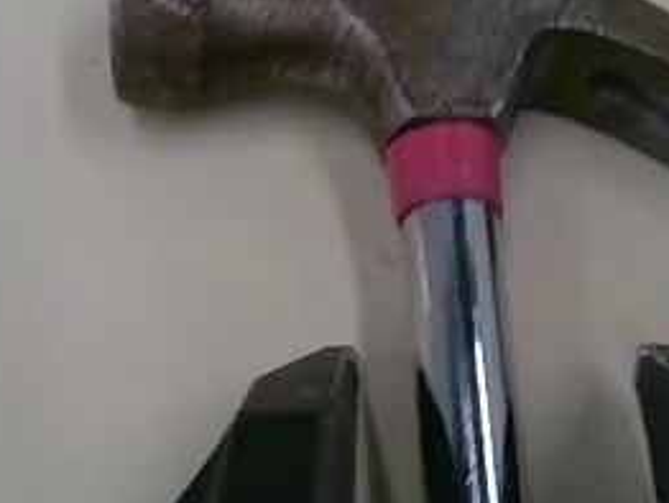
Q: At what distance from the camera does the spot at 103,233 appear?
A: about 114 mm
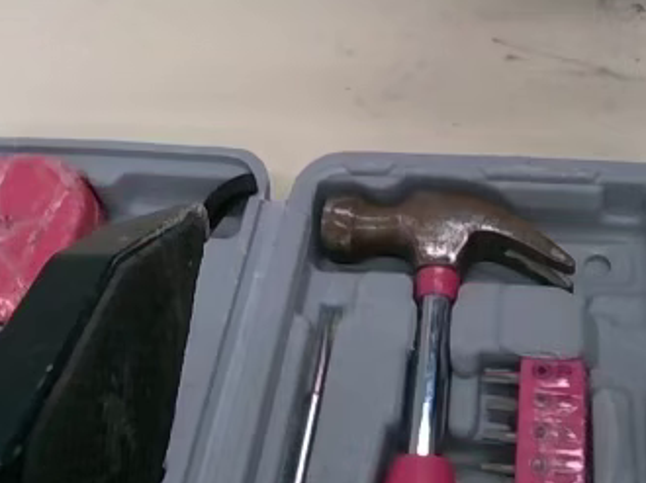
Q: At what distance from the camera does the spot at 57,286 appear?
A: about 76 mm
